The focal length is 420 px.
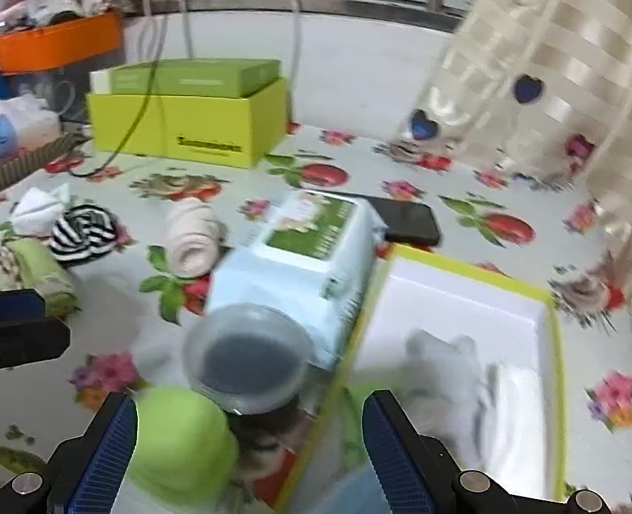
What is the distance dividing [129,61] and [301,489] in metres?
0.808

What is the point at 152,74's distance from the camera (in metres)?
0.480

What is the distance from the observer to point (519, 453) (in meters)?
0.214

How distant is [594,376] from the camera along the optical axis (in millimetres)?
288

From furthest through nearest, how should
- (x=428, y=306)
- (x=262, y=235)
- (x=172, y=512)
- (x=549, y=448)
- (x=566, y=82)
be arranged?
(x=566, y=82) → (x=428, y=306) → (x=262, y=235) → (x=549, y=448) → (x=172, y=512)

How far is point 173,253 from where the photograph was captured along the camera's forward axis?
1.083 feet

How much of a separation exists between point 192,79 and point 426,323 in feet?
1.293

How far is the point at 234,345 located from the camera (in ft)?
0.736

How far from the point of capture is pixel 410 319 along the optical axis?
0.330 meters

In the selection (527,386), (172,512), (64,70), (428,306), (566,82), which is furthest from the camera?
(64,70)

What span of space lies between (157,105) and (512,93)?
1.529 feet

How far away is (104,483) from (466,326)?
308 mm

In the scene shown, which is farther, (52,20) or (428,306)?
(52,20)

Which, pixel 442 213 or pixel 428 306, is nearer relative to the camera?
pixel 428 306

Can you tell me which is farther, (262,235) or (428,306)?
(428,306)

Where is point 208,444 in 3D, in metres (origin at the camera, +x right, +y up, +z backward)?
(-0.047, -0.085, -0.172)

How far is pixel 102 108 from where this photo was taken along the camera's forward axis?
0.528 meters

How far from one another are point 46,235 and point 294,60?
1.477 ft

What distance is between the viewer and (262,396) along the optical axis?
0.655 ft

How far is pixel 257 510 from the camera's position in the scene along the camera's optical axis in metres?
0.201

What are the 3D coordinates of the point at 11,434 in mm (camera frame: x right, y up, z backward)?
(-199, -117, -206)

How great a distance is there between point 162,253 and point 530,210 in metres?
0.460

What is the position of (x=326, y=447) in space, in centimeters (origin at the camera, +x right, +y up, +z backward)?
(0.9, -11.3, -23.4)
